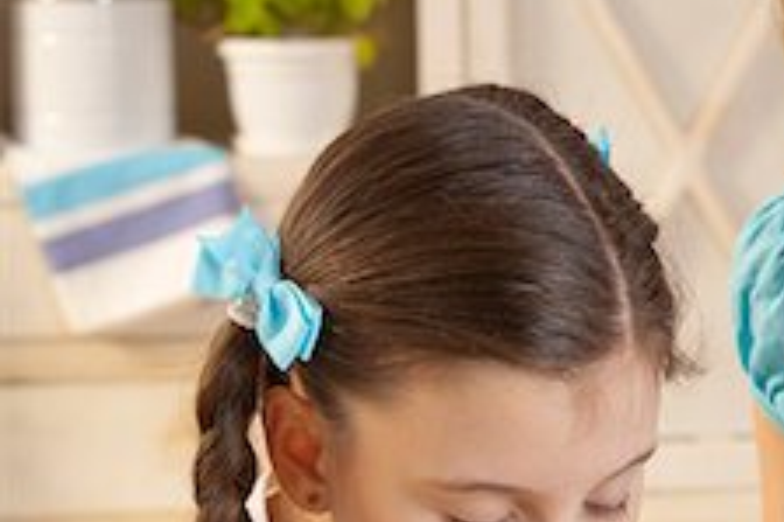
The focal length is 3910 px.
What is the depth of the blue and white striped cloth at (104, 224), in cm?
295.0
